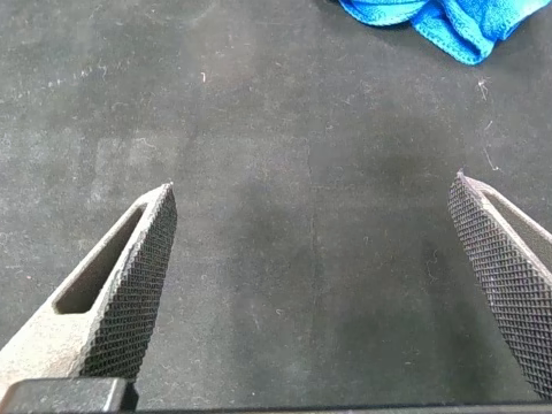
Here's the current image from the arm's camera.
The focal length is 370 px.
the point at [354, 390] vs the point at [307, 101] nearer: the point at [354, 390]
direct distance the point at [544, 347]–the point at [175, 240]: 6 inches
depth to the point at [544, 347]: 3 inches
